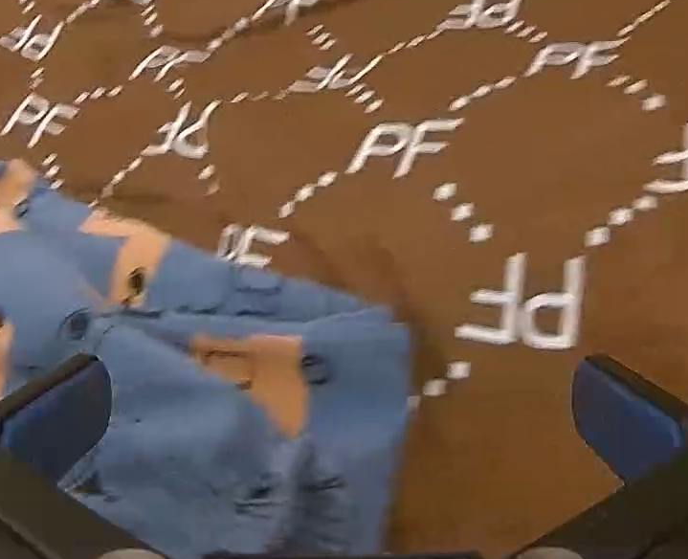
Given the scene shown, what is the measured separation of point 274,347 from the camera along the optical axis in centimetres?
19.7

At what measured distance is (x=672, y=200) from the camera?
18.8cm

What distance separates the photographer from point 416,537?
0.180 meters

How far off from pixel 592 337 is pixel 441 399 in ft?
0.149

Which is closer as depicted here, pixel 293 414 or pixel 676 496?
pixel 676 496

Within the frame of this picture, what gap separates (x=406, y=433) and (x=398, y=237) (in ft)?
0.195

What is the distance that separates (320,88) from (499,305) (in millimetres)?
132

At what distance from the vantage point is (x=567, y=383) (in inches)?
7.42

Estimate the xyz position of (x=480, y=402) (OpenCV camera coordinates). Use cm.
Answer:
(3.8, 3.5, 19.6)

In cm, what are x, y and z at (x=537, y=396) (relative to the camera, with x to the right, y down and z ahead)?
(5.2, 3.3, 19.1)

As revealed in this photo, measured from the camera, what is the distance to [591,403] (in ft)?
0.405

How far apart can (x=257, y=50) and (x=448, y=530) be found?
9.16 inches

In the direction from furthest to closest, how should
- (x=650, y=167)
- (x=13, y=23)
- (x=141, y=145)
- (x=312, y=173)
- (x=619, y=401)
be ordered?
1. (x=13, y=23)
2. (x=141, y=145)
3. (x=312, y=173)
4. (x=650, y=167)
5. (x=619, y=401)

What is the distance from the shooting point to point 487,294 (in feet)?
0.666

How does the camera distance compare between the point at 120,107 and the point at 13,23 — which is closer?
the point at 120,107

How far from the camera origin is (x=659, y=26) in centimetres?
23.3

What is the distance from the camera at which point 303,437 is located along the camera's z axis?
0.183 m

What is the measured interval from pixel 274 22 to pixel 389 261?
16.9 cm

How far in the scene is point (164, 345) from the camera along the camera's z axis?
193mm

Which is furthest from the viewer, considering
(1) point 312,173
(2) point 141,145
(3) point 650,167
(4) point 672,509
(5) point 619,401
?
(2) point 141,145

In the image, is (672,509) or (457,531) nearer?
(672,509)

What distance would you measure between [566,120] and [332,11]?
0.150m

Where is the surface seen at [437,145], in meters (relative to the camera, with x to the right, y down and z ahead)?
(0.031, -0.043, 0.232)
